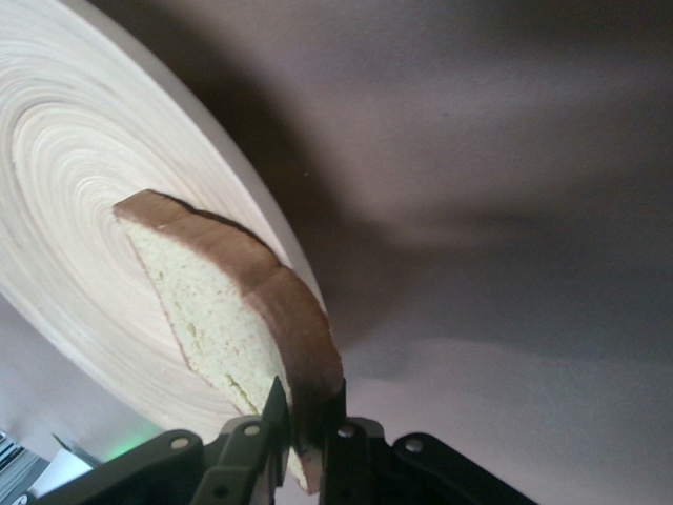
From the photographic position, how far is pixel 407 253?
0.17 meters

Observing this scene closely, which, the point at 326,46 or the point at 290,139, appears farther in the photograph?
the point at 290,139

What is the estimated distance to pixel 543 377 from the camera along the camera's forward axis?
0.584 feet

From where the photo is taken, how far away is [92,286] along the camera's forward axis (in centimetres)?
29.6

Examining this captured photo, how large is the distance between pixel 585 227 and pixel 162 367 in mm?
288

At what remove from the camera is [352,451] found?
10.7 cm

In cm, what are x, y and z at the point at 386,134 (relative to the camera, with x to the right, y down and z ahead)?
(1.7, -4.4, 14.8)

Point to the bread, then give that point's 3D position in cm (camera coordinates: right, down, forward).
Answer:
[226, 316], at (-4.4, 2.4, 15.8)

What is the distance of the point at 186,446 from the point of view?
109mm

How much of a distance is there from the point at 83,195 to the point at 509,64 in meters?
0.24

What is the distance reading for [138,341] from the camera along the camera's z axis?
0.30m

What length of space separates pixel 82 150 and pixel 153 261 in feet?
0.26

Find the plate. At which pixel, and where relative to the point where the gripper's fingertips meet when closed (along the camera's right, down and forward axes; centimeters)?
[63, 210], offset (-16.6, -8.8, 9.5)

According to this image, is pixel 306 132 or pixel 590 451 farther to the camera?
pixel 590 451

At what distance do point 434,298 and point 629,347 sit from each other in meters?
0.07

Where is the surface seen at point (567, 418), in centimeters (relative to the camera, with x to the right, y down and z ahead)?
(10.5, 7.5, 18.5)

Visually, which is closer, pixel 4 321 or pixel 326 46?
pixel 326 46

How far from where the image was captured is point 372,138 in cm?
15.2

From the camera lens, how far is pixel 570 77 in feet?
0.37
